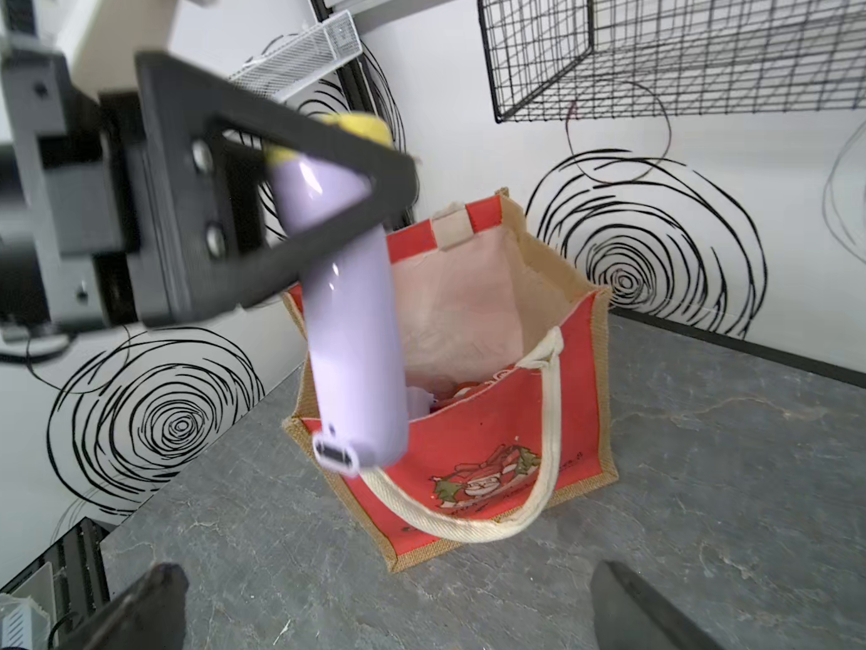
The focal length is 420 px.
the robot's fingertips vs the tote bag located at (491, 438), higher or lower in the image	lower
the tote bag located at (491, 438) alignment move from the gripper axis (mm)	right: 73, down: 110
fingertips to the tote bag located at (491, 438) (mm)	230
